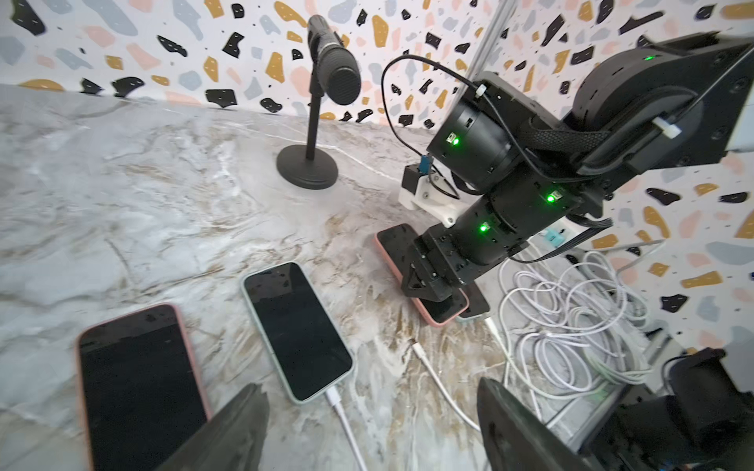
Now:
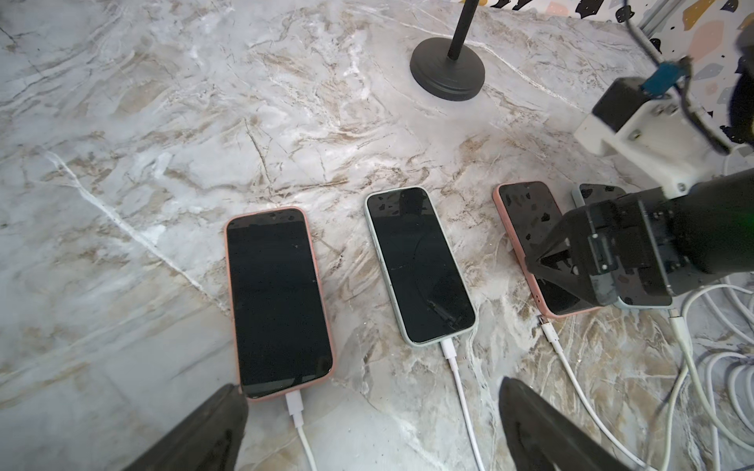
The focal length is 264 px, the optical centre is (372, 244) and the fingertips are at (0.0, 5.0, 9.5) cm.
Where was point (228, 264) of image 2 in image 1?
[80, 381]
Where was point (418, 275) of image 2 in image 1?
[298, 338]
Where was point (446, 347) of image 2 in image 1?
[330, 395]
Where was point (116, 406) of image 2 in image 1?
out of view
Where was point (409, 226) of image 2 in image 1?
[286, 297]
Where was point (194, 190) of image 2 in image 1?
[32, 310]
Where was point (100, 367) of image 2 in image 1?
out of view
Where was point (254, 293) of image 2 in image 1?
[113, 405]
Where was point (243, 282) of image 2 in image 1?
[99, 397]
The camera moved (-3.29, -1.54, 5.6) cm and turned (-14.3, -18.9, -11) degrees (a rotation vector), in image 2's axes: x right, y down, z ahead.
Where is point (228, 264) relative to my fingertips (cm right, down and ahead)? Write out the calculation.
In image 1: (80, 381)
Lens distortion: small, but non-square pixels can throw off triangulation
Depth by eye ≈ 21.7 cm
Right of the camera = (x - centre x) · depth / focal length = (228 - 372) · 21.7 / 264 = -11.8 cm
Down from the camera = (y - centre y) · depth / focal length = (264 - 244) · 21.7 / 264 = 1.6 cm
Offset = (right, down, depth) - fingertips = (-11.8, 1.6, 21.7) - (0.0, 5.0, 9.5) = (-11.8, -3.4, 12.2) cm
Between the fingers? no
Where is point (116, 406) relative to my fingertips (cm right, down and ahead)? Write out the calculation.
In image 1: out of view, so can't triangulate
Depth by eye ≈ 18.0 cm
Right of the camera ≈ -17.5 cm
Down from the camera ≈ 10.3 cm
Offset = (right, down, depth) - fingertips = (-17.5, 10.3, 18.0) - (0.0, 5.0, 9.5) = (-17.5, 5.3, 8.5) cm
Between the fingers? no
